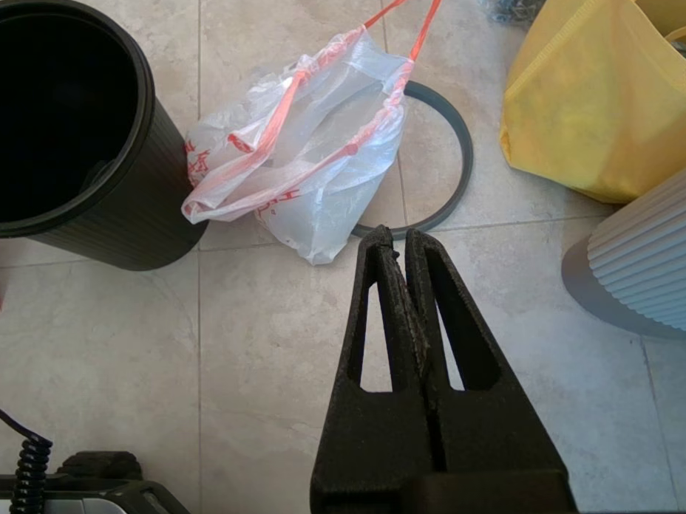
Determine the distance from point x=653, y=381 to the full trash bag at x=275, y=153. 58.3cm
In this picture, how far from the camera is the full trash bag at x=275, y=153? 53.4cm
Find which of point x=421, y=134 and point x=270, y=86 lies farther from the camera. Point x=421, y=134
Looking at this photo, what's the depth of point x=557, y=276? 65.5cm
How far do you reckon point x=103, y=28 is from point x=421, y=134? 42.6cm
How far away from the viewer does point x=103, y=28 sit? 49.0cm
